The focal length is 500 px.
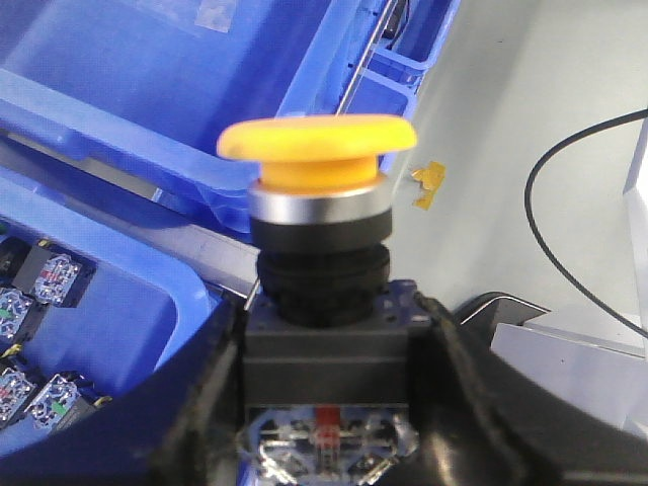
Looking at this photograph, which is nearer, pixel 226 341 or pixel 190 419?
pixel 190 419

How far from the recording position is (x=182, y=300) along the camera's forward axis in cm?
22.9

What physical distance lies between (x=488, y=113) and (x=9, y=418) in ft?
4.058

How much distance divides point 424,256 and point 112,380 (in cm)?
92.9

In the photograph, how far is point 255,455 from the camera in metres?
0.105

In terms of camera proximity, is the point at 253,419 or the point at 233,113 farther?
the point at 233,113

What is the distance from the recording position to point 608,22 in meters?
1.374

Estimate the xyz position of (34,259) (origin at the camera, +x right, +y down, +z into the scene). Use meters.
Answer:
(-0.205, 0.028, 0.354)

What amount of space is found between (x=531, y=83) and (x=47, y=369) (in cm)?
131.0

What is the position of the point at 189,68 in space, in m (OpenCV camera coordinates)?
(-0.119, -0.134, 0.439)

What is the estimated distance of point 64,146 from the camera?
0.928ft

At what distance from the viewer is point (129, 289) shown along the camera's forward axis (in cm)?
38.3

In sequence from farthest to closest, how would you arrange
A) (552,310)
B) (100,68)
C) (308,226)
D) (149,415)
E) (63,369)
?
(552,310)
(100,68)
(63,369)
(308,226)
(149,415)

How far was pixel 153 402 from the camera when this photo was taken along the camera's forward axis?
73 mm

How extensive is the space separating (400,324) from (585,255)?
1289 millimetres

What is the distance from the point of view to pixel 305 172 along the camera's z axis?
94 mm

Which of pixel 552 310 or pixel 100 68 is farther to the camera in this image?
pixel 552 310

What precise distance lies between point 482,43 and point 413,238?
58.9cm

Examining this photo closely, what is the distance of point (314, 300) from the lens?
10.0 cm

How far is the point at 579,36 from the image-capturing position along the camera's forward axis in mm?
1365

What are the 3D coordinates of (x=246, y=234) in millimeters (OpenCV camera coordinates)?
(-62, 11, 395)

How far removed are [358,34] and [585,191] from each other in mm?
1125

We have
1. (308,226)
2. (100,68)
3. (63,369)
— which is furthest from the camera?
(100,68)
